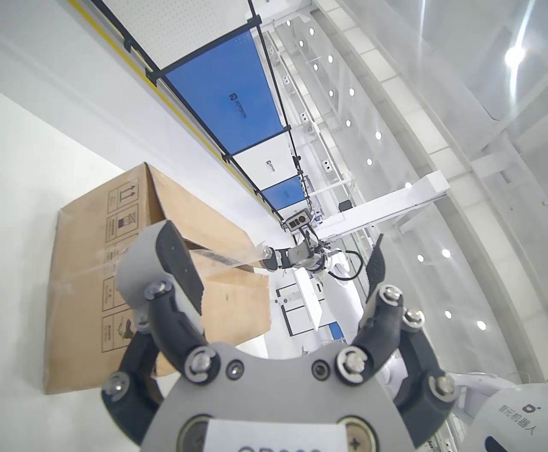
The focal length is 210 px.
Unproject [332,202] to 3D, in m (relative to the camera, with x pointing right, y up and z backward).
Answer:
(1.713, 0.750, -6.566)

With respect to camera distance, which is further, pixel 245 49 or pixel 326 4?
pixel 326 4

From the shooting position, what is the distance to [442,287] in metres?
4.974

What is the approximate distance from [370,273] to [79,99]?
1.684 m

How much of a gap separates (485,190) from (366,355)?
5.616 metres

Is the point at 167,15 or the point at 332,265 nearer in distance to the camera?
the point at 332,265

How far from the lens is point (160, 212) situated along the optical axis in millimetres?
243

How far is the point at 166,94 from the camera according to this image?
2.035m

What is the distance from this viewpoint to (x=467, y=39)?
9.459 feet

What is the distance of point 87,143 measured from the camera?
102.7cm

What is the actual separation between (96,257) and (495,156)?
17.734 ft

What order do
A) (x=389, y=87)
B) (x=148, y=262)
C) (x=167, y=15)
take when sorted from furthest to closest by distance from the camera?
(x=389, y=87), (x=167, y=15), (x=148, y=262)

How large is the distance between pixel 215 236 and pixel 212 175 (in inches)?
92.82

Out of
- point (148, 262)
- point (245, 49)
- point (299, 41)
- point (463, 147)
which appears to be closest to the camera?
point (148, 262)

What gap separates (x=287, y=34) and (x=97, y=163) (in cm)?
862.0

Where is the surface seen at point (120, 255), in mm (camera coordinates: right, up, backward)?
(-168, -32, -211)

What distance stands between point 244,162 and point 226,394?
3455 mm

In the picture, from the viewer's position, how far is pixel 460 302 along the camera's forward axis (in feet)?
14.912

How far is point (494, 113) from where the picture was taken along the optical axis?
3088mm

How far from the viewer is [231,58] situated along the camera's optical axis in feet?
6.318

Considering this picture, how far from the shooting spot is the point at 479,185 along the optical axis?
387.9 cm

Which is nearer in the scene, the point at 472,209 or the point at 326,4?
the point at 472,209

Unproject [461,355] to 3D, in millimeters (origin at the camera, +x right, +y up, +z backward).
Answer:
(4465, -3180, -4621)
